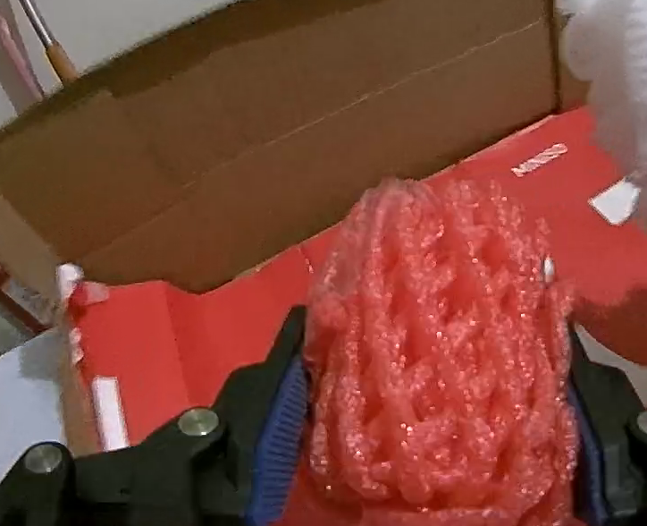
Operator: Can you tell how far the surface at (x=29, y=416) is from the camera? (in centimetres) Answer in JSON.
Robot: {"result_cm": 28.1}
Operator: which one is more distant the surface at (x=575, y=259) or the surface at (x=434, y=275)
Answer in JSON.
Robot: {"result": "surface at (x=575, y=259)"}
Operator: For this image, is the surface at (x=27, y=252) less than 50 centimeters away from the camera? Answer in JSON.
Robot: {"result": true}
